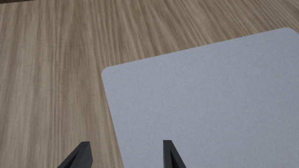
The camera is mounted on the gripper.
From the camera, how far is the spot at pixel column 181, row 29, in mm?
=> 341 mm.
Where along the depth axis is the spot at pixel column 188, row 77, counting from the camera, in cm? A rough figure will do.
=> 28 cm.
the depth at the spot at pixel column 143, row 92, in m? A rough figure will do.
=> 0.27 m.
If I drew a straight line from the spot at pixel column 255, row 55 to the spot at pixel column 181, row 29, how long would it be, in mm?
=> 122 mm.
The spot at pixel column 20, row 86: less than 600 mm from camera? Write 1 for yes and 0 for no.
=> 1
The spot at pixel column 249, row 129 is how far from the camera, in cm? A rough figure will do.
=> 24 cm.
